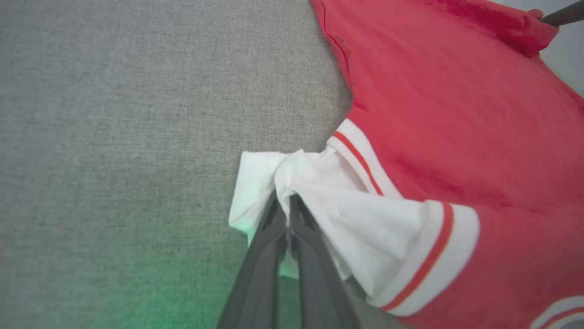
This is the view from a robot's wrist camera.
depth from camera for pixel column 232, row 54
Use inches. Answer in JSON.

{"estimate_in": 5.3}

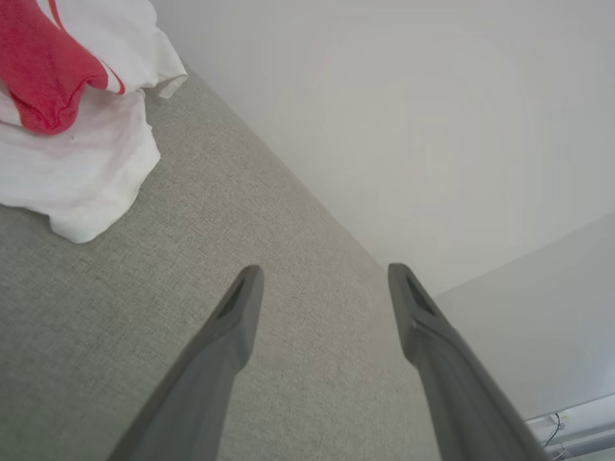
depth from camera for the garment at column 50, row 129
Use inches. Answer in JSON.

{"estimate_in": 6.9}

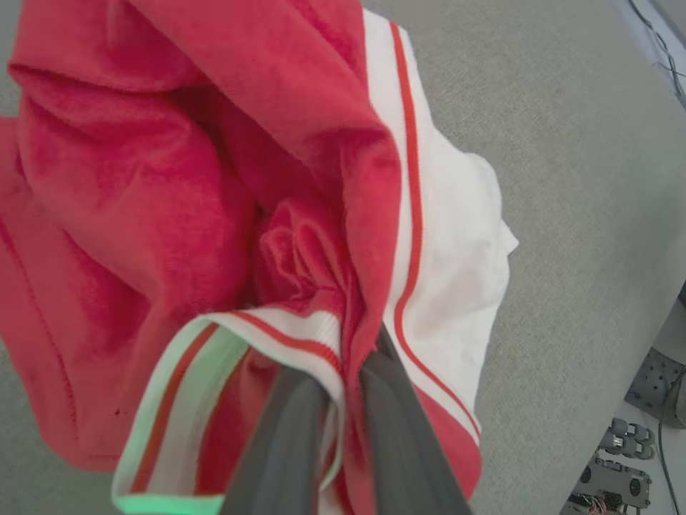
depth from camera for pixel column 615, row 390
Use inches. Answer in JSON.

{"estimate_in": 9.8}

